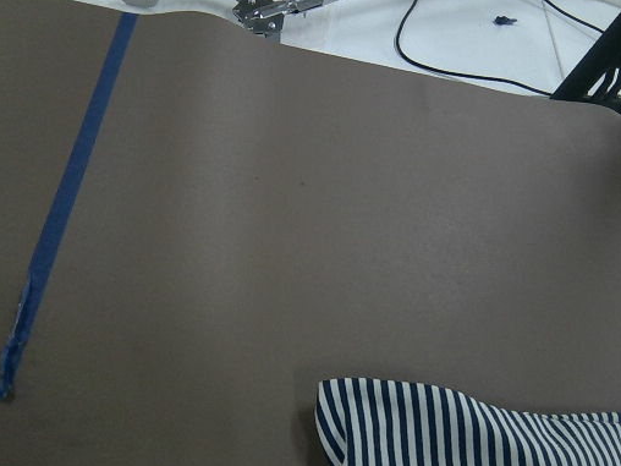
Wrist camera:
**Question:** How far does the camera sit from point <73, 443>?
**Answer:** 9.2 inches.

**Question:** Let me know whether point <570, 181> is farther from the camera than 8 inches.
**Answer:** Yes.

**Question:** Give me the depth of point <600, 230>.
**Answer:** 14.1 inches.

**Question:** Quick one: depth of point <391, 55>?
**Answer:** 22.7 inches.

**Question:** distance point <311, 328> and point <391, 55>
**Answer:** 14.9 inches.

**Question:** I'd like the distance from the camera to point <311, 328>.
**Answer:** 11.1 inches.

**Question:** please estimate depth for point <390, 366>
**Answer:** 11.0 inches.

